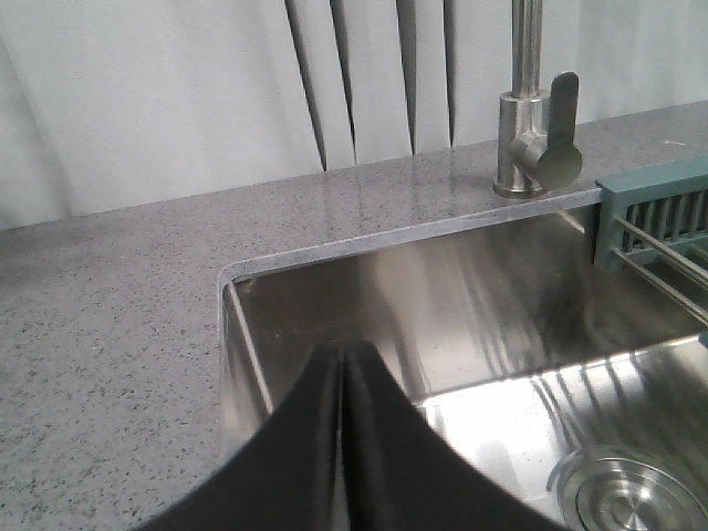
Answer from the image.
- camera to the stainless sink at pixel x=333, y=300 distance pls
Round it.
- 19 inches
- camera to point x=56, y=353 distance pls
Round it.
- 15 inches
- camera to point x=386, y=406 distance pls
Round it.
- 3 inches
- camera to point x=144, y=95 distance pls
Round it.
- 22 inches
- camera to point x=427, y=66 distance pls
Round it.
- 24 inches
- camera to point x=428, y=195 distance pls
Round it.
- 22 inches
